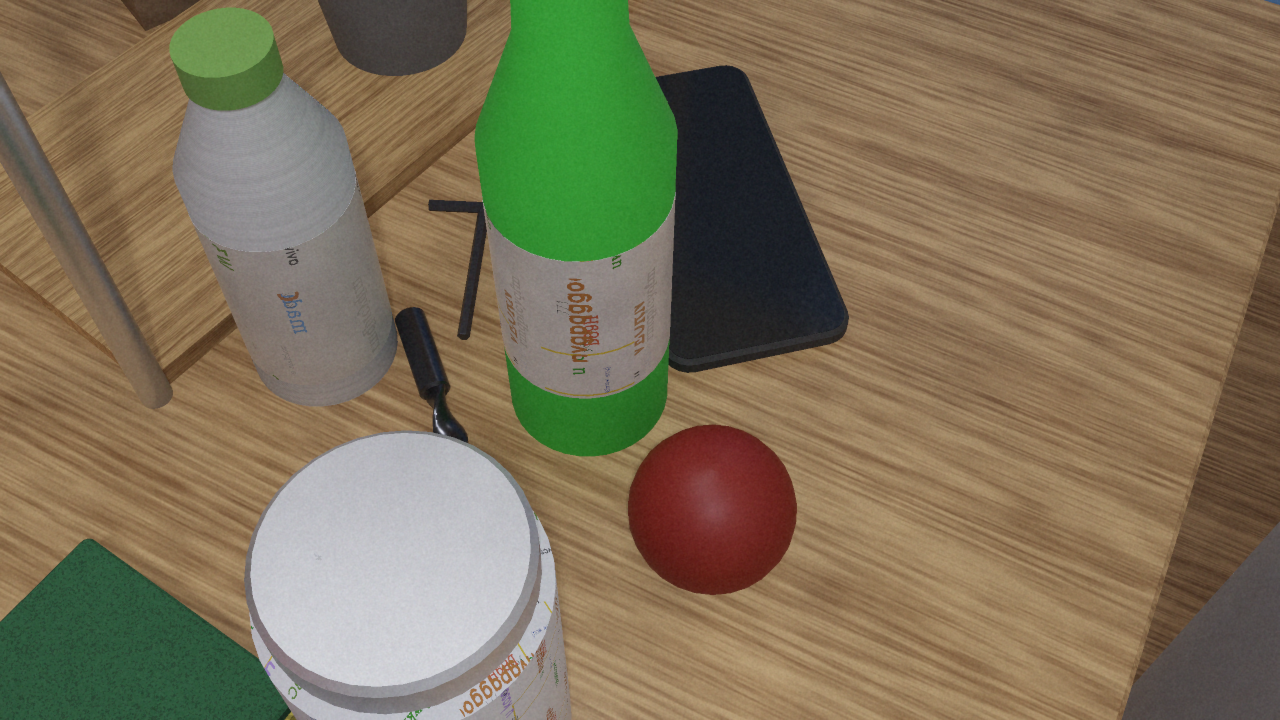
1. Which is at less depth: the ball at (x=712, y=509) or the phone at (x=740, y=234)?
the ball
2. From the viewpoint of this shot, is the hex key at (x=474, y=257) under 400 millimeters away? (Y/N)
N
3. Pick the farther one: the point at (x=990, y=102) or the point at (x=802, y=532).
the point at (x=990, y=102)
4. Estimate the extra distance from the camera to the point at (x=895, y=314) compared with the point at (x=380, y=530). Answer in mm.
196 millimeters
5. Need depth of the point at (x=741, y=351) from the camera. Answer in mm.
495 millimeters
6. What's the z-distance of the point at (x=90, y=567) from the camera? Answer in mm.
408 millimeters
